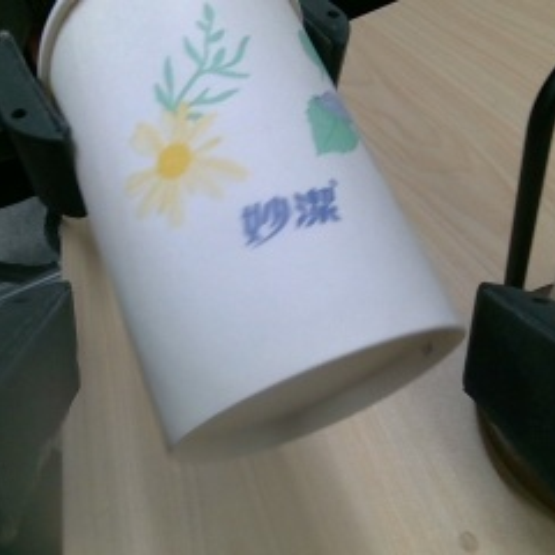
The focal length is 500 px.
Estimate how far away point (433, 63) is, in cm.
36.8
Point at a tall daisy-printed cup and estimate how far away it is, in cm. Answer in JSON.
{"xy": [290, 317], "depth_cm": 6.0}
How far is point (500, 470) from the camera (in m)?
0.18
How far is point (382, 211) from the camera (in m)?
0.07
